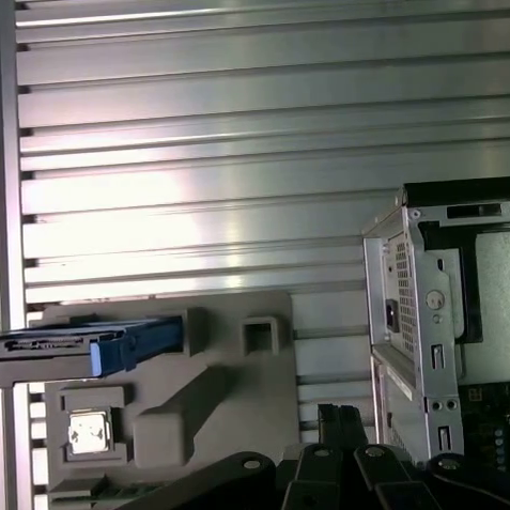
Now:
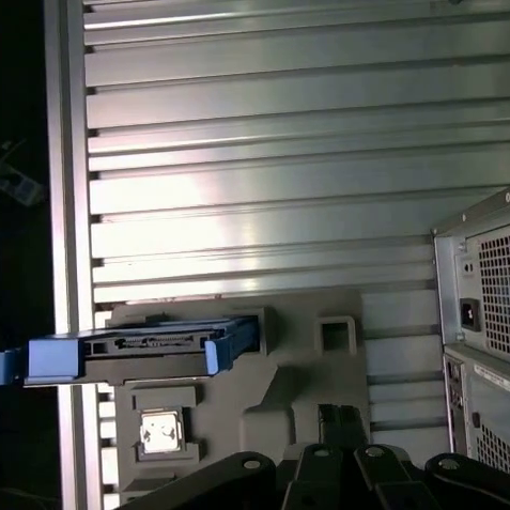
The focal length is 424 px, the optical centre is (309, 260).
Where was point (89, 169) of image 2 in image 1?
[21, 169]
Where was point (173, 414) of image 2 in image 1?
[101, 414]
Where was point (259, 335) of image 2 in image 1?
[182, 335]
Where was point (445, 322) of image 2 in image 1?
[373, 323]
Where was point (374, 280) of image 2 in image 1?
[305, 281]
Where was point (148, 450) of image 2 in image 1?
[76, 451]
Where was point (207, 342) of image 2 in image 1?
[93, 344]
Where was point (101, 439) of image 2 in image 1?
[32, 440]
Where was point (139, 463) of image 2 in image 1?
[67, 463]
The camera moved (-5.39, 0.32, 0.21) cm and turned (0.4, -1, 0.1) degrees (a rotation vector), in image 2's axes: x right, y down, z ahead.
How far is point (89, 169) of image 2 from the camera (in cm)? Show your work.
In image 1: (21, 169)
Lens distortion: small
Corrected for the turn = (21, 169) rotated by (-0.4, 1, -0.1) degrees = (32, 174)
Shift in x = 32 − 89 = -57 px
Pixels from centre = 32 − 309 = -277 px
Depth = (focal length × move right − pixels from centre × move ahead) / shift = (424 × (-5.39) − (-277) × 0.21) / (-57) = (-2285.36 − (-58.17)) / (-57) = -2227.19 / (-57) = 39.1 cm
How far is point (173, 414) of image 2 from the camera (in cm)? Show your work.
In image 1: (101, 414)
Lens distortion: small
Corrected for the turn = (101, 414) rotated by (-0.4, 1, -0.1) degrees = (110, 416)
Shift in x = 110 − 173 = -63 px
Pixels from centre = 110 − 309 = -199 px
Depth = (focal length × move right − pixels from centre × move ahead) / shift = (424 × (-5.39) − (-199) × 0.21) / (-63) = (-2285.36 − (-41.79)) / (-63) = -2243.57 / (-63) = 35.6 cm
